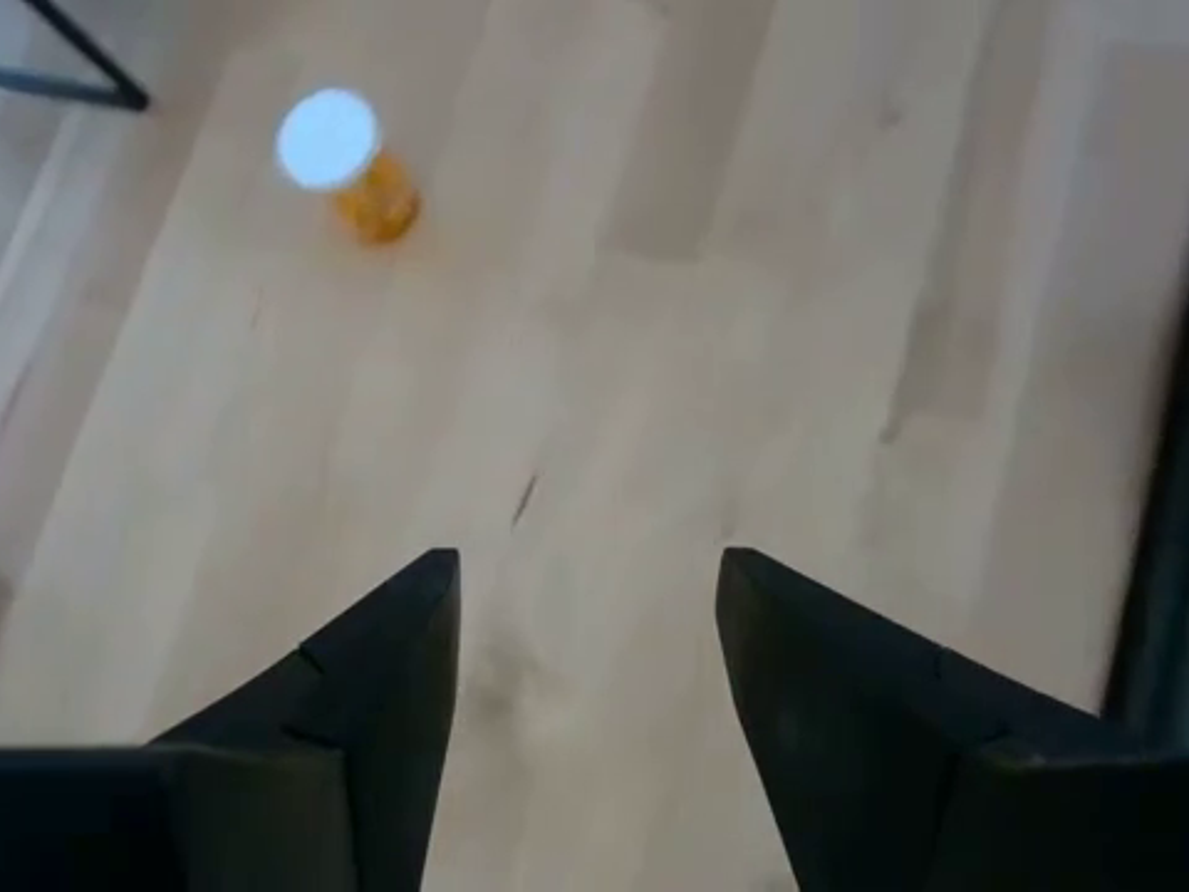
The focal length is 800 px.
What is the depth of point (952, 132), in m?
0.352
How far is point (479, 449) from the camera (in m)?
0.370
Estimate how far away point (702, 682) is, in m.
0.330
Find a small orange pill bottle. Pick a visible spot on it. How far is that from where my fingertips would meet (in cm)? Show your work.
Where the fingertips would meet: at (587, 593), depth ≈ 11.0 cm
Small orange pill bottle: at (338, 162), depth ≈ 34.0 cm
Forward = object depth − fingertip depth = 34.0 − 11.0 = 23.0 cm
Right of the fingertips ≈ -8.4 cm
Down from the fingertips ≈ -14.3 cm
Distance = √(forward² + right² + down²) = √(23.0² + (-8.4)² + (-14.3)²) = 28.4 cm
